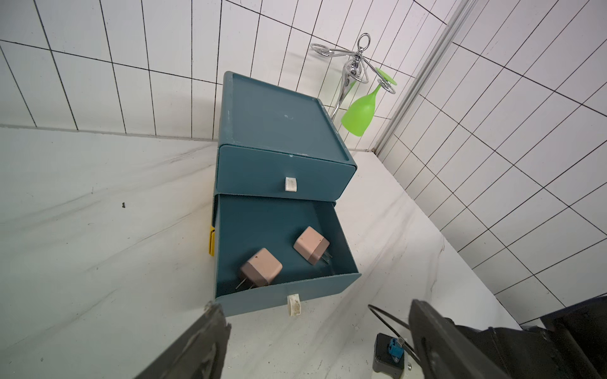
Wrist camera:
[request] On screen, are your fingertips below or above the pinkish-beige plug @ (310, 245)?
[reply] Below.
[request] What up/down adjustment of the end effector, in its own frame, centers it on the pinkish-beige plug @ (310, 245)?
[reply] 17.0 cm down.
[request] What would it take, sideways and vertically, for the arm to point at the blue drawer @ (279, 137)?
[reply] 4.4 cm left and 1.7 cm up.
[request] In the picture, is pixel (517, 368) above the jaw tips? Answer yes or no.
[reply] No.
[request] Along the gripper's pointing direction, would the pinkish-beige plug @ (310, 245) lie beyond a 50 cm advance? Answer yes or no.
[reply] no
